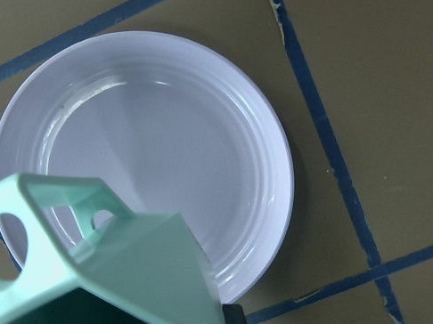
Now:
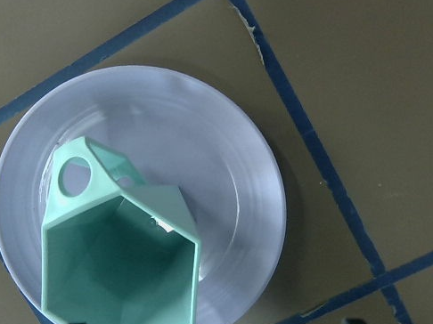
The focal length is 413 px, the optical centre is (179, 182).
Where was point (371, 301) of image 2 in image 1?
[363, 291]
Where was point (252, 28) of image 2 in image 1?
[277, 6]
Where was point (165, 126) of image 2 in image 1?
[177, 99]
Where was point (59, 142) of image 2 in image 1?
[64, 106]
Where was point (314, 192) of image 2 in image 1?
[321, 180]
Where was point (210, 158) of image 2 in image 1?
[220, 137]
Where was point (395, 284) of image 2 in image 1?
[388, 276]
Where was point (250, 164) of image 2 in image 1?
[262, 146]
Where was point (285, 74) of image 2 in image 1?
[305, 56]
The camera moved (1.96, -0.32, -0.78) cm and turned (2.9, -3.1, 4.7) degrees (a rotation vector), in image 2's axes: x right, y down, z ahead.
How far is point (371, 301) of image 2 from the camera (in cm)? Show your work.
In image 1: (363, 291)
Lens distortion: small
With the camera's turn undone = (363, 291) rotated by (-2.9, 3.1, -4.7) degrees = (403, 300)
Disparity in x = 403 - 371 = 32 px
Pixels from centre = 403 - 179 = 224 px
Depth = (focal length * move right - pixels from centre * move ahead) / disparity = (413 * 1.96 - 224 * (-0.78)) / 32 = (809.48 - (-174.72)) / 32 = 984.2 / 32 = 30.8 cm
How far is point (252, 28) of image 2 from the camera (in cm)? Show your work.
In image 1: (277, 6)
Lens distortion: small
With the camera's turn undone = (277, 6) rotated by (-2.9, 3.1, -4.7) degrees = (285, 20)
Disparity in x = 285 - 252 = 33 px
Pixels from centre = 285 - 179 = 106 px
Depth = (focal length * move right - pixels from centre * move ahead) / disparity = (413 * 1.96 - 106 * (-0.78)) / 33 = (809.48 - (-82.68)) / 33 = 892.16 / 33 = 27.0 cm
